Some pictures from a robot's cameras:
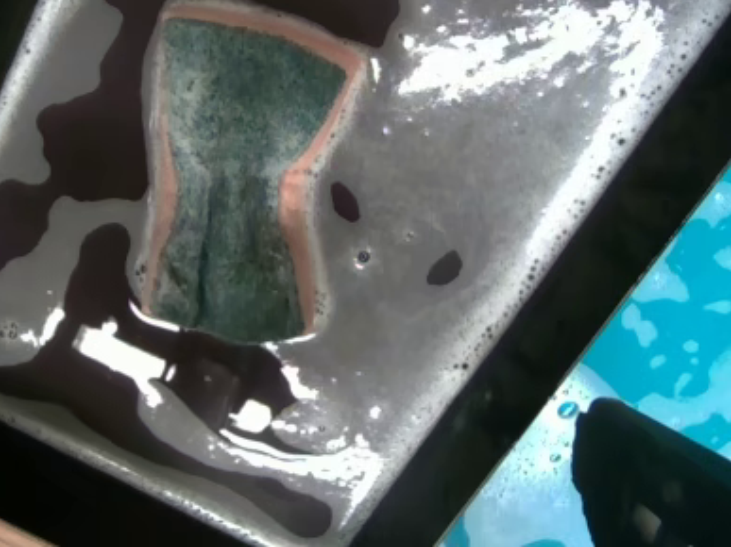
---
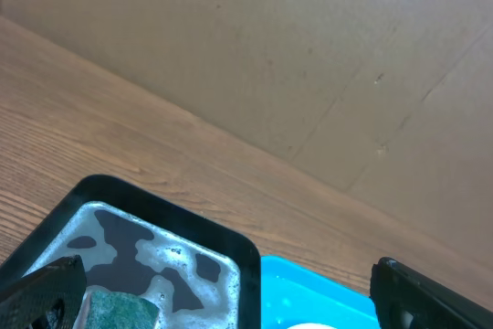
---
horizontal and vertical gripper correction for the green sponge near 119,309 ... 75 millimeters to the left / 105 millimeters down.
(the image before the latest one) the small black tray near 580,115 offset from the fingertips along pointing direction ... 104 millimeters.
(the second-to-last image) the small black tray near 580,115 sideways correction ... 89 millimeters to the right.
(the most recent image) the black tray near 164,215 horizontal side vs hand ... Left.
